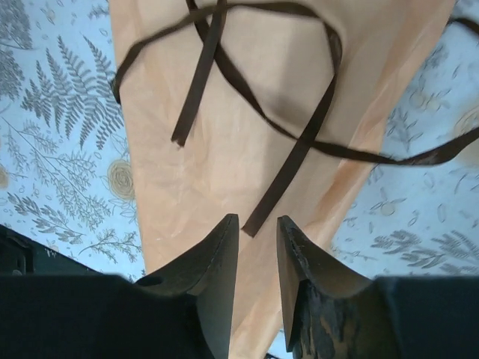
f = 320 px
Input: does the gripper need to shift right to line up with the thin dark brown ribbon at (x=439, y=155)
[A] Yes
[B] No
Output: A
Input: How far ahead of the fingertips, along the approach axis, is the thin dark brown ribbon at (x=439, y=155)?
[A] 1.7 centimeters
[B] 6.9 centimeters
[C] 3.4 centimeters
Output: B
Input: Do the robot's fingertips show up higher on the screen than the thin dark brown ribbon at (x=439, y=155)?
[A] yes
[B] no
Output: B
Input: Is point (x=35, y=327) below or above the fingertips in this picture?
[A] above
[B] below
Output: B
